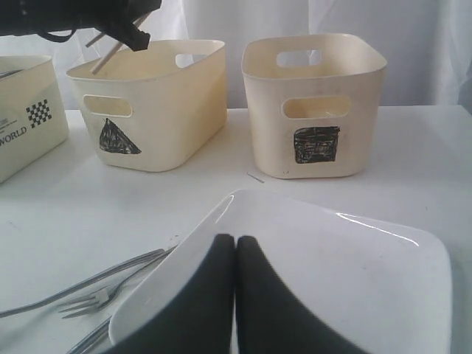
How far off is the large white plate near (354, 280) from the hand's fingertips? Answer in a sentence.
Measured from the fingertips, the large white plate near (354, 280) is 257 mm away.
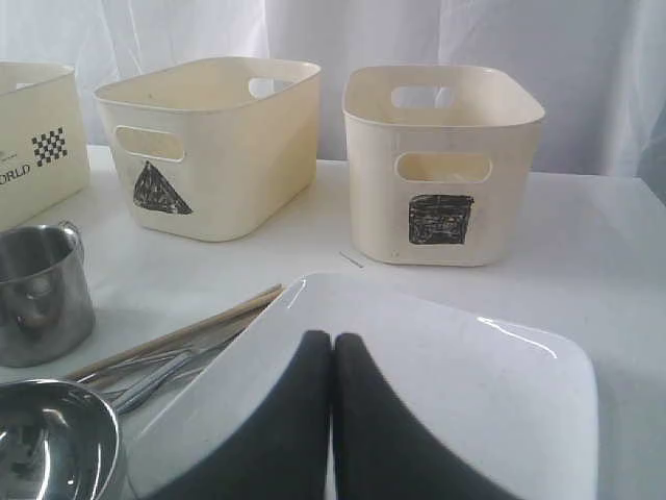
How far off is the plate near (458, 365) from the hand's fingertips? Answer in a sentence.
Measured from the fingertips, the plate near (458, 365) is 257 mm away.
